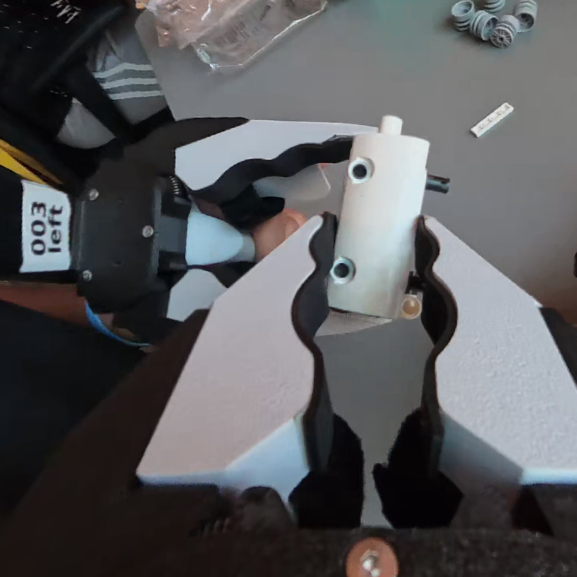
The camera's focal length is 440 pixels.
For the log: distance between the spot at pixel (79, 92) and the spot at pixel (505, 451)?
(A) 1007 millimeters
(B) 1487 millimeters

A

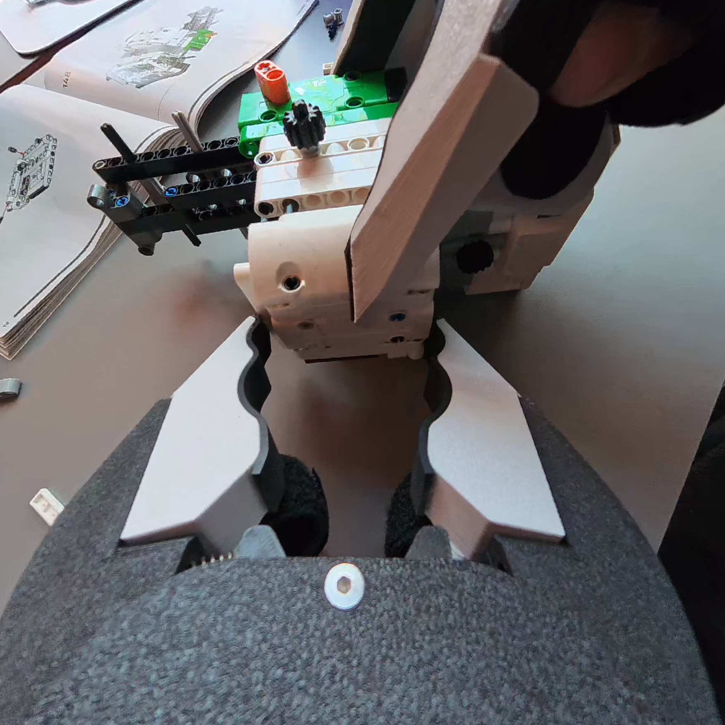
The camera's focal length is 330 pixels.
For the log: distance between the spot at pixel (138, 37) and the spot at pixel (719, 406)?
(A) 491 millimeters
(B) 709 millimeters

A

